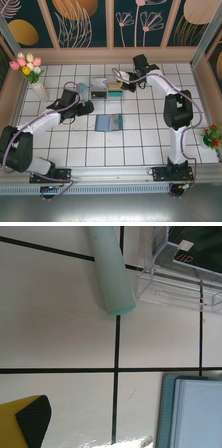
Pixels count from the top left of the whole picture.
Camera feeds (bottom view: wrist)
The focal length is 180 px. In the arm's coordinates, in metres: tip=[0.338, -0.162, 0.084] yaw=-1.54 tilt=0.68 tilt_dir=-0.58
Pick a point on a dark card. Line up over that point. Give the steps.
Dark card: at (210, 247)
Spot straight below the gripper: (101, 382)
Gap right in the image: about 0.072 m
Gap up in the image: about 0.112 m
Image right, in the arm's axes = (cos(yaw), sin(yaw)) = (cos(-1.54), sin(-1.54)) = (0.031, -1.000)
Image up, in the arm's axes = (-sin(yaw), cos(yaw)) = (1.000, 0.031)
Move = gap right * image right + gap up * image up = 0.072 * (0.031, -1.000) + 0.112 * (1.000, 0.031) = (0.114, -0.069) m
Goal = tip + move = (0.338, -0.162) + (0.114, -0.069) = (0.452, -0.231) m
Length of the move = sqrt(0.114^2 + (-0.069)^2) = 0.133 m
Already lined up (within 0.02 m)? 0.133 >= 0.02, so no
